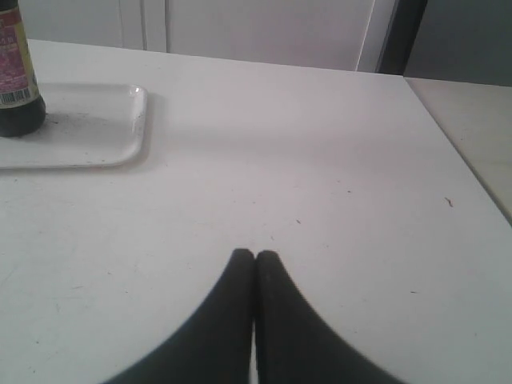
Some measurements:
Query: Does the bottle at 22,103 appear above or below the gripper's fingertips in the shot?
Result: above
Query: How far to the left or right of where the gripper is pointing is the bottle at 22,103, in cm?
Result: 24 to the left
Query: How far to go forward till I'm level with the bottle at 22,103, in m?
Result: 0.32
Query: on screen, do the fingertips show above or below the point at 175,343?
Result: above
